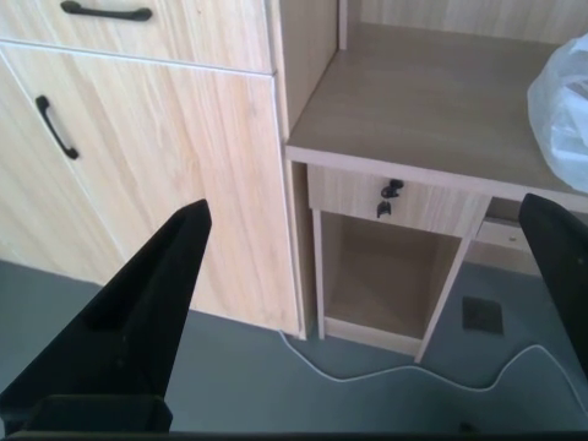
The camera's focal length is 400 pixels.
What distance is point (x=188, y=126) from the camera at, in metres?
0.601 metres
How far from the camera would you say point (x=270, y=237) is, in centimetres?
73.5 centimetres
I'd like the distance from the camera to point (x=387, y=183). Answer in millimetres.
576 millimetres
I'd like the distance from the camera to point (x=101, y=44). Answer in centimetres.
54.6 centimetres
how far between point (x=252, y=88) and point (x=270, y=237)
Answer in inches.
11.5 inches
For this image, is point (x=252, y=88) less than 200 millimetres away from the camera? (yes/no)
no
